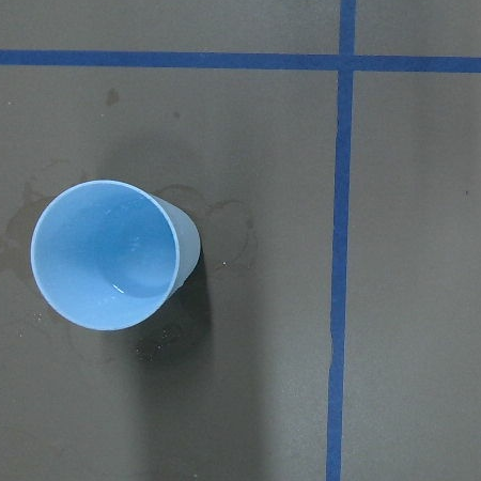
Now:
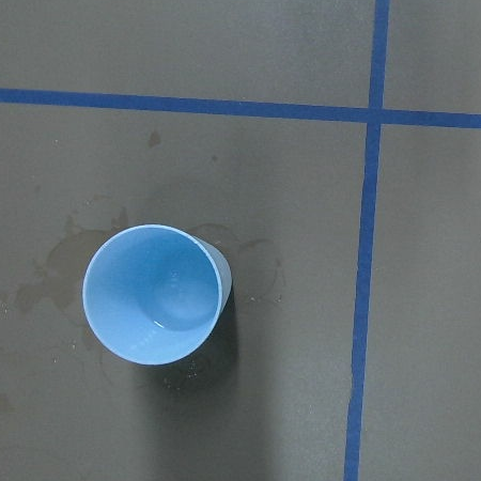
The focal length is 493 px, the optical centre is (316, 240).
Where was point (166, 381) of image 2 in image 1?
[138, 352]
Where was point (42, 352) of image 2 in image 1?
[6, 326]
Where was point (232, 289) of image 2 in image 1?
[202, 253]
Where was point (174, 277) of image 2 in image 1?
[140, 243]
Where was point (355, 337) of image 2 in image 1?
[333, 299]
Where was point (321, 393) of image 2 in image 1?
[299, 360]
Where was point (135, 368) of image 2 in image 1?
[103, 339]
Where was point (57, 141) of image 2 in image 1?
[10, 103]
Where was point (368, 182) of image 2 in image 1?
[341, 134]
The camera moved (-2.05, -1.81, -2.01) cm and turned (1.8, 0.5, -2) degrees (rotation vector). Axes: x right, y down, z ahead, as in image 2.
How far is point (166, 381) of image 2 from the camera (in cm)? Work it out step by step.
Match in image 1: (138, 352)
Lens distortion: small
Without the rotation = (138, 352) rotated by (-1.8, -0.5, 2) degrees = (128, 362)
Parallax in x = 128 - 166 = -38 px
Pixels from centre = 128 - 316 = -188 px
Depth = (focal length × move right - pixels from centre × move ahead) / parallax = (493 × (-2.05) - (-188) × (-2.01)) / (-38) = (-1010.65 - 377.88) / (-38) = -1388.53 / (-38) = 36.5 cm
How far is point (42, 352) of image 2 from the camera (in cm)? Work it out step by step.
Match in image 1: (6, 326)
Lens distortion: small
Without the rotation = (6, 326) rotated by (-1.8, -0.5, 2) degrees = (-5, 331)
Parallax in x = -5 - 42 = -47 px
Pixels from centre = -5 - 316 = -321 px
Depth = (focal length × move right - pixels from centre × move ahead) / parallax = (493 × (-2.05) - (-321) × (-2.01)) / (-47) = (-1010.65 - 645.21) / (-47) = -1655.86 / (-47) = 35.2 cm
